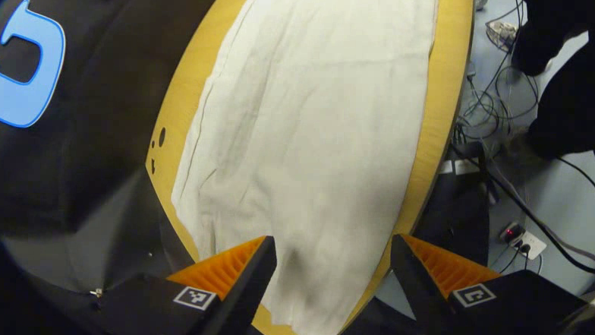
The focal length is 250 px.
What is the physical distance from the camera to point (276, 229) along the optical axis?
216 mm

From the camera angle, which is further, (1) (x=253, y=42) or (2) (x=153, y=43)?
(2) (x=153, y=43)

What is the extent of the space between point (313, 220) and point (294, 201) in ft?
0.086

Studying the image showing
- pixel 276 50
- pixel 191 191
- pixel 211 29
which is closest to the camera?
pixel 276 50

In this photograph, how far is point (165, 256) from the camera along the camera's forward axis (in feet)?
2.092

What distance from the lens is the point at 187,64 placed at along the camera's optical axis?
55.7 centimetres

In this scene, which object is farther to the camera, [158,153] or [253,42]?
[158,153]

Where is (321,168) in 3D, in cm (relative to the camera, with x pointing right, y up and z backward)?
(1.9, -0.1, -19.4)

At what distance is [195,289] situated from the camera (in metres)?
0.084

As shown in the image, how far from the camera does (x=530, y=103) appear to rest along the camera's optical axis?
39.1cm

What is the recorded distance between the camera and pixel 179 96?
0.524 m

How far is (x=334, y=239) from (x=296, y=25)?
0.859ft

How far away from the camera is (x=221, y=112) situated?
315mm

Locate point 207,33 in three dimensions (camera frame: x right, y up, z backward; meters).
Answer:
(-0.251, 0.379, -0.511)

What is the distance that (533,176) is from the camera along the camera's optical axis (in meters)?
0.404

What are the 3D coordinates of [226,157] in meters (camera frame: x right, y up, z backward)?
(-0.087, 0.012, -0.289)

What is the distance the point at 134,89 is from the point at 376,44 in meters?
0.660

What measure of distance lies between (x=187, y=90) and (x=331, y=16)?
1.324 ft

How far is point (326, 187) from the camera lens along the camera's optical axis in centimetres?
18.9

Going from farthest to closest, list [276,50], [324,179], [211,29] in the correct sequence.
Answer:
[211,29] > [276,50] > [324,179]

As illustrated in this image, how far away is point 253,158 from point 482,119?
59.4 cm

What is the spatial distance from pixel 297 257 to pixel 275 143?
0.395 ft

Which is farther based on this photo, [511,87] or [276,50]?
[511,87]
